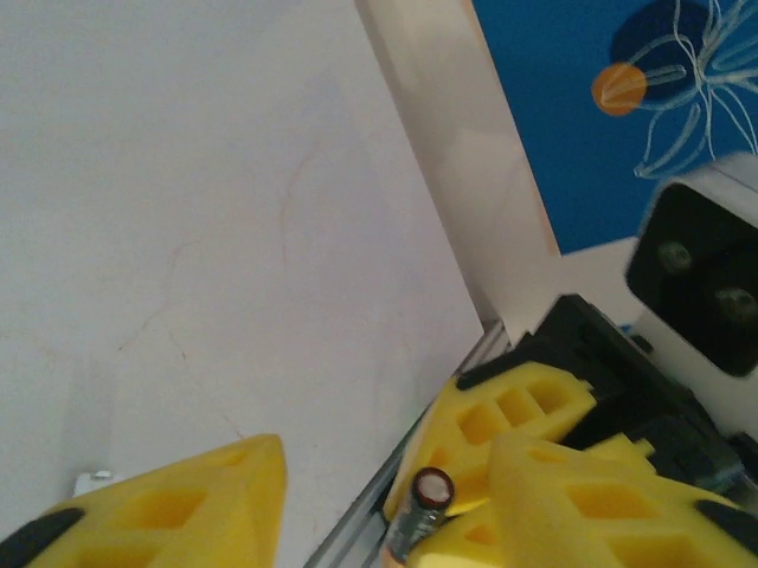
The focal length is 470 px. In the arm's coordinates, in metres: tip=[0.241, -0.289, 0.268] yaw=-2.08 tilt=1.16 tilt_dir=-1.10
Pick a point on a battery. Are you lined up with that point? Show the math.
Battery: pixel (419, 517)
Going straight down, the gripper lands at: (7, 480)
Gap right in the picture: about 0.017 m
Gap up in the picture: about -0.012 m
Picture right, in the arm's axes = (cos(yaw), sin(yaw)) = (cos(-2.08), sin(-2.08)) = (-0.487, -0.873)
Picture up, in the arm's axes = (-sin(yaw), cos(yaw)) = (0.873, -0.487)
Move = gap right * picture right + gap up * picture up = 0.017 * (-0.487, -0.873) + (-0.012) * (0.873, -0.487) = (-0.019, -0.009) m
Goal = tip + move = (0.241, -0.289) + (-0.019, -0.009) = (0.222, -0.298) m
Length of the move = sqrt((-0.019)^2 + (-0.009)^2) = 0.021 m
Lined up (within 0.02 m)? 0.021 >= 0.02, so no
